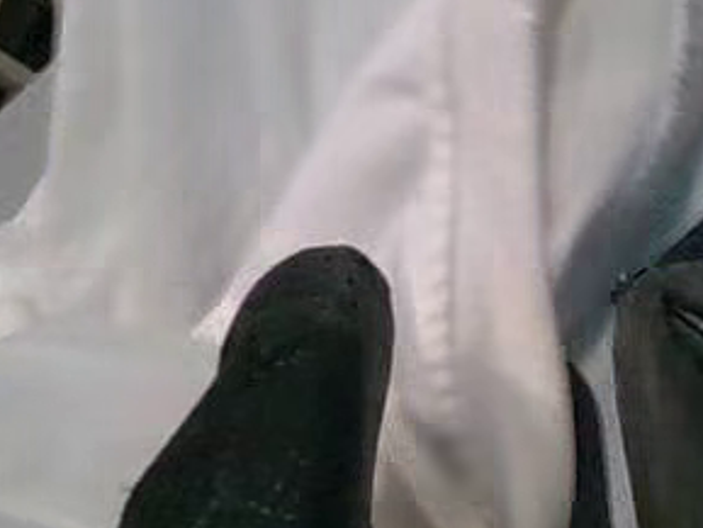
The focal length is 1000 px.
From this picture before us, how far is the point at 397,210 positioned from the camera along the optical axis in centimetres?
15.5

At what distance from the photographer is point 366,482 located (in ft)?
0.236

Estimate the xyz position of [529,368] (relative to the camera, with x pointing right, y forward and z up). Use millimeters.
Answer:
(24, 131, -14)

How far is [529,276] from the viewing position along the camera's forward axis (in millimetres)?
138

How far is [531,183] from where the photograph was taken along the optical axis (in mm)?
144

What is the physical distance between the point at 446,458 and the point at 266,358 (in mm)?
57

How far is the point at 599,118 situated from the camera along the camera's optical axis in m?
0.148

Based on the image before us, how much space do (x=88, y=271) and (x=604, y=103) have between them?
0.159m

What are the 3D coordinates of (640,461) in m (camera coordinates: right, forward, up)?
(0.026, 0.089, -0.018)

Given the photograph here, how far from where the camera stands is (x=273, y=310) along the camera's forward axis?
84 mm

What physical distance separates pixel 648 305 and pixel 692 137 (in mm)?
64

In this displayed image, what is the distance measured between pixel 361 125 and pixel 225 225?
0.067 m

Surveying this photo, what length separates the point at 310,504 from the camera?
0.066m

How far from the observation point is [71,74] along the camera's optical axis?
241 mm

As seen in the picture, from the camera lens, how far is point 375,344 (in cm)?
8.7

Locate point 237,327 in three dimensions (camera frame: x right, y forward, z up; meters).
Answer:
(-0.010, 0.087, -0.005)
